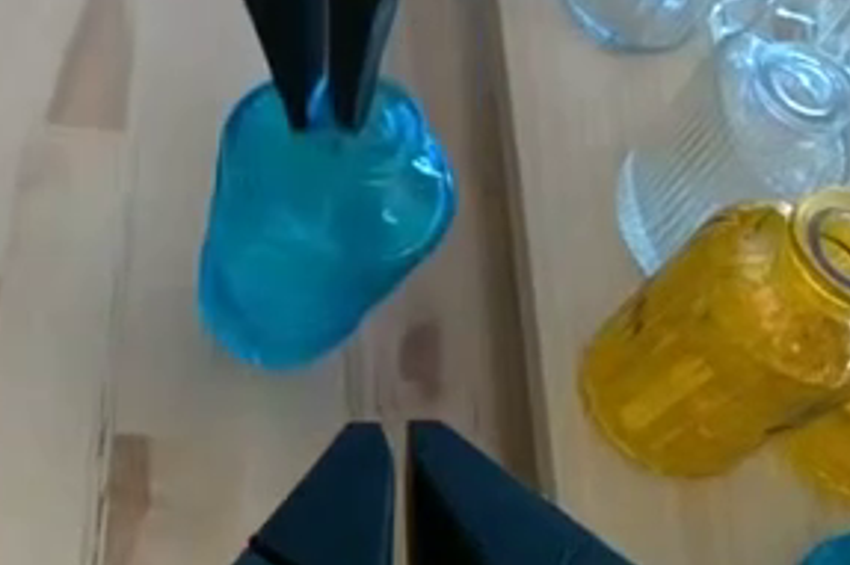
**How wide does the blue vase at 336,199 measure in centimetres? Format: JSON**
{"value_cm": 7.0}

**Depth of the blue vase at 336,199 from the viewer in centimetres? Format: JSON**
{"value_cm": 26.3}

